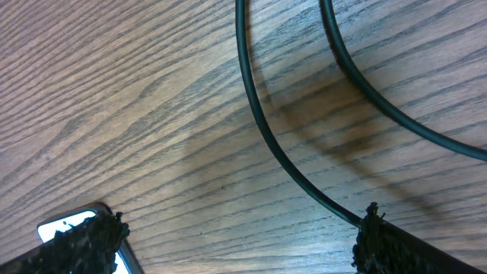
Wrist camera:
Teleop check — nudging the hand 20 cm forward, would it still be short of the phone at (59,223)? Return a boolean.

false

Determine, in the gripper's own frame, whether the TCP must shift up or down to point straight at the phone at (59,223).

down

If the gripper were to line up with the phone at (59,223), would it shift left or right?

left

